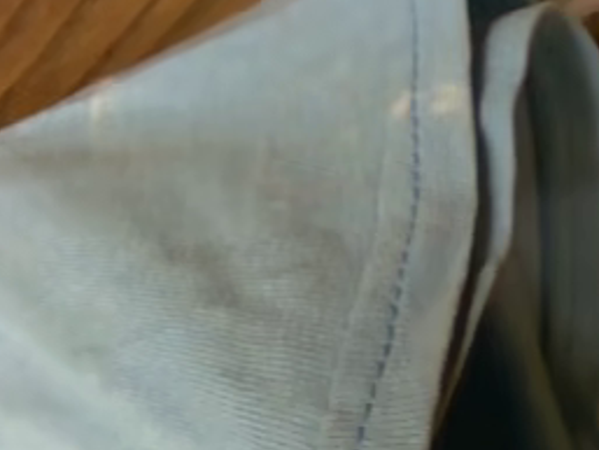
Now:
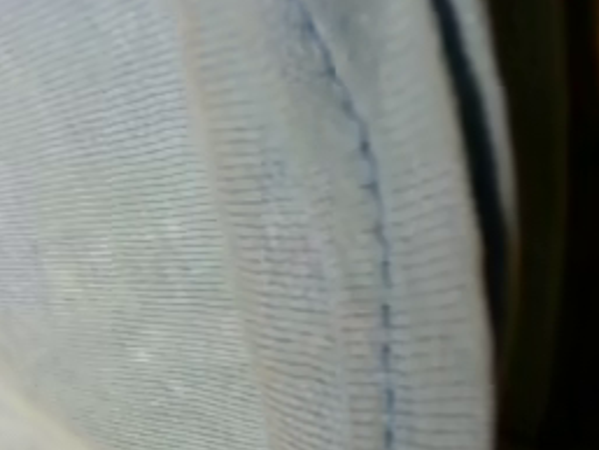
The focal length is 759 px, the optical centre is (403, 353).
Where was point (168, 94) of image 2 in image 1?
[363, 177]
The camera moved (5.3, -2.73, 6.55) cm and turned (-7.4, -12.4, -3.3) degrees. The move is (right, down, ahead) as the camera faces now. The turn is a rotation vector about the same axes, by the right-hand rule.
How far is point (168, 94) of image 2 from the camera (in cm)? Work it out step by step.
In image 1: (363, 177)
Lens distortion: small
Without the rotation = (363, 177) rotated by (7.4, 12.4, 3.3) degrees = (544, 69)
Shift in x = 544 - 168 = 376 px
Pixels from centre = 544 - 403 = 141 px
Depth = (focal length * move right - pixels from centre * move ahead) / shift = (759 * 5.3 - 141 * 6.55) / 376 = (4022.7 - 923.55) / 376 = 3099.15 / 376 = 8.2 cm
